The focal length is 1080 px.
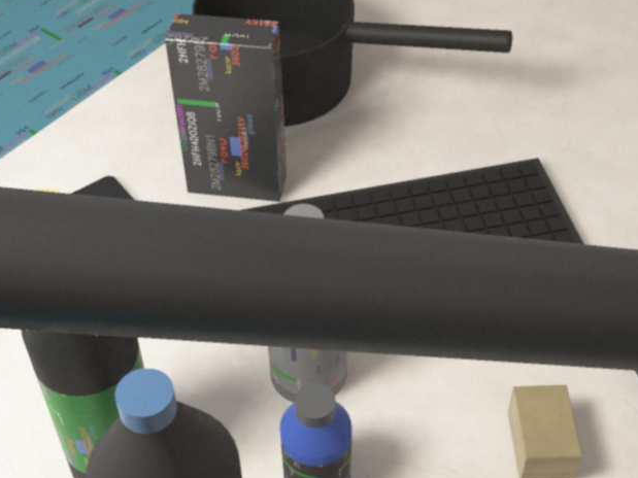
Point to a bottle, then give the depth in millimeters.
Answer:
(316, 448), 789 millimeters

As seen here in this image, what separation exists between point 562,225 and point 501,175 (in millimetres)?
86

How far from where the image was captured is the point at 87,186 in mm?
1080

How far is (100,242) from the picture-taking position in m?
0.311

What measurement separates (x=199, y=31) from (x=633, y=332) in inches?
26.07

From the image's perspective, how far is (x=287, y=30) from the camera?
1.252 meters

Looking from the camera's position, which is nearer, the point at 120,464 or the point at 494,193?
the point at 120,464

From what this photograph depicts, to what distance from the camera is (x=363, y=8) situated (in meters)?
1.285

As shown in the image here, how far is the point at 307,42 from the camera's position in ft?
4.057

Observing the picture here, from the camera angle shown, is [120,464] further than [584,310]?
Yes

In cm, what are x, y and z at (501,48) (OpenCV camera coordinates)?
(17.6, -18.4, 105.1)

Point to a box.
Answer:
[229,105]

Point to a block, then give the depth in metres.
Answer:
(544, 434), 0.846 metres

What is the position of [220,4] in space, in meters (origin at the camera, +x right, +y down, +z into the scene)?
(-0.109, -0.258, 1.194)

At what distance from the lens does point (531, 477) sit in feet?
2.804

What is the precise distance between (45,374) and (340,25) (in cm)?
60.5

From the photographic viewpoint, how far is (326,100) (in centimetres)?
114.6

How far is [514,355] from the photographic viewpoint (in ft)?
1.166

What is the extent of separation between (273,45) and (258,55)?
16mm
